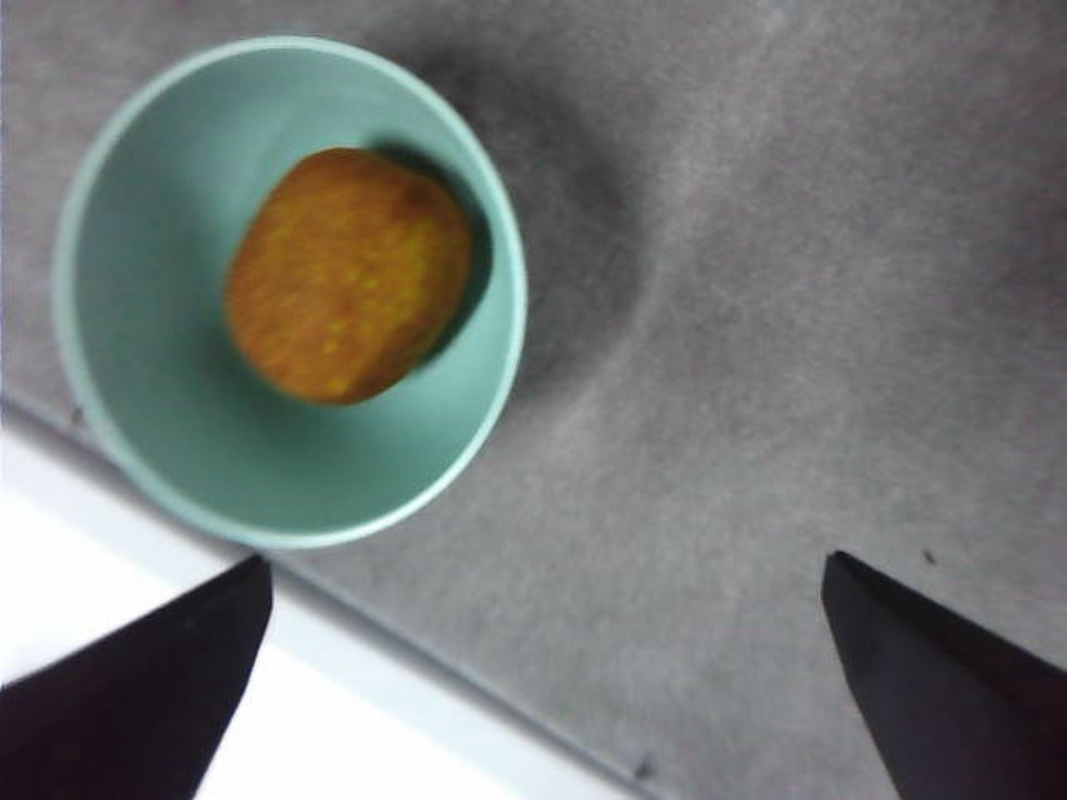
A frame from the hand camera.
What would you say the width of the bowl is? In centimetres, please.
approx. 11.4 cm
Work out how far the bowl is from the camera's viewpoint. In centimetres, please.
approx. 20.6 cm
